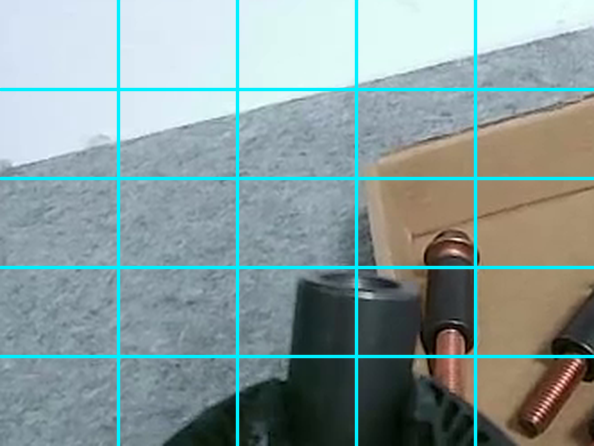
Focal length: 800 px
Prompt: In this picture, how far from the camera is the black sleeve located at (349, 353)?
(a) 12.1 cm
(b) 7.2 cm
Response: a

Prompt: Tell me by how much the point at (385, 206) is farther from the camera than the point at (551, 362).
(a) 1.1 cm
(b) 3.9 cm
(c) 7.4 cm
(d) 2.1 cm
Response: b

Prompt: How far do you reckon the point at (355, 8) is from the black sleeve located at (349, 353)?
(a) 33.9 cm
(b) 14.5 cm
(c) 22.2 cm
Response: a

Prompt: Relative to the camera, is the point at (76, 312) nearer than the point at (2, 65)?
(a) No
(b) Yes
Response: b

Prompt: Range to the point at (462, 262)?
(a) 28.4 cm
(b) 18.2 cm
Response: a

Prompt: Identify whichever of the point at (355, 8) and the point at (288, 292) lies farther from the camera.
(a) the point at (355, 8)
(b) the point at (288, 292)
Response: a

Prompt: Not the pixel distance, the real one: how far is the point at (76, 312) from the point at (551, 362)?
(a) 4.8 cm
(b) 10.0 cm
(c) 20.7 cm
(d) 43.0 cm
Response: c

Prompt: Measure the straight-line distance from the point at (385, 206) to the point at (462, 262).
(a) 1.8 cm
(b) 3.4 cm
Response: b

